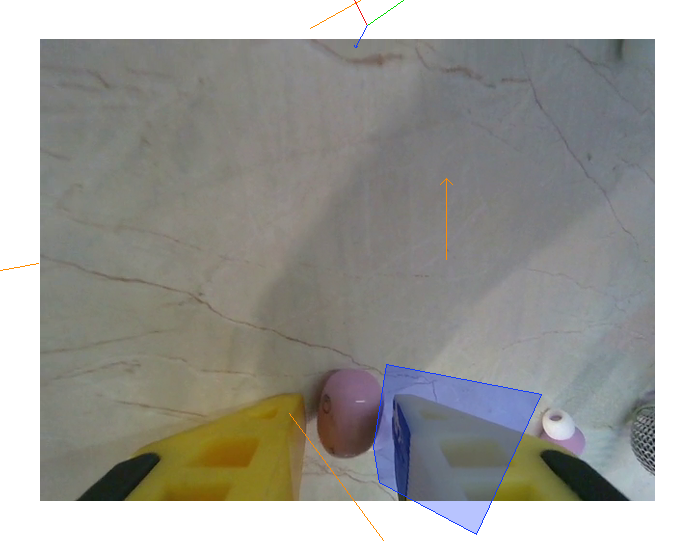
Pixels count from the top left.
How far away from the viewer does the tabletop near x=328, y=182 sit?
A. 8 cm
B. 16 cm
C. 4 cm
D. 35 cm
A
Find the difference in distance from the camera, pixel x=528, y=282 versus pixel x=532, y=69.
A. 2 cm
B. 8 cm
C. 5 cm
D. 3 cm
D
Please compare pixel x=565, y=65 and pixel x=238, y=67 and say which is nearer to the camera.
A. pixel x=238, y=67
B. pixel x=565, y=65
A
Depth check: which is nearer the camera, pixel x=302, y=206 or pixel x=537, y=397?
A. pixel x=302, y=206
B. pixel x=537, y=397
A
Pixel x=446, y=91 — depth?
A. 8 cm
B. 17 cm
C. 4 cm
A
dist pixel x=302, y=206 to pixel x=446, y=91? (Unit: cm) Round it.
4 cm
